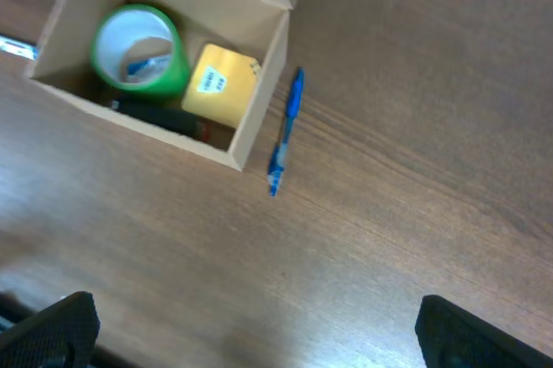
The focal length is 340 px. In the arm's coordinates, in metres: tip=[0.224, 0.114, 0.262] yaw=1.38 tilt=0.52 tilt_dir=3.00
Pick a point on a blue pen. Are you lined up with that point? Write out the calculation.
Blue pen: at (276, 167)
Spot straight below the gripper: (266, 241)
Gap right in the image ≈ 0.011 m
Gap up in the image ≈ 0.080 m
Image right, in the arm's axes = (cos(yaw), sin(yaw)) = (cos(1.38), sin(1.38)) = (0.190, 0.982)
Image up, in the arm's axes = (-sin(yaw), cos(yaw)) = (-0.982, 0.190)
Move = gap right × image right + gap up × image up = 0.011 × (0.190, 0.982) + 0.080 × (-0.982, 0.190) = (-0.076, 0.026) m
Goal = tip + move = (0.224, 0.114) + (-0.076, 0.026) = (0.148, 0.140) m
Length of the move = √((-0.076)² + 0.026²) = 0.080 m
Lined up (within 0.02 m)? 0.080 ≥ 0.02, so no
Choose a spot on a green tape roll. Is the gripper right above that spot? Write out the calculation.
Green tape roll: at (135, 22)
Spot straight below the gripper: (266, 241)
Gap right in the image ≈ -0.139 m
Gap up in the image ≈ 0.231 m
Image right, in the arm's axes = (cos(yaw), sin(yaw)) = (cos(1.38), sin(1.38)) = (0.190, 0.982)
Image up, in the arm's axes = (-sin(yaw), cos(yaw)) = (-0.982, 0.190)
Move = gap right × image right + gap up × image up = -0.139 × (0.190, 0.982) + 0.231 × (-0.982, 0.190) = (-0.253, -0.093) m
Goal = tip + move = (0.224, 0.114) + (-0.253, -0.093) = (-0.029, 0.021) m
Length of the move = √((-0.253)² + (-0.093)²) = 0.270 m
Lined up (within 0.02 m)? 0.270 ≥ 0.02, so no
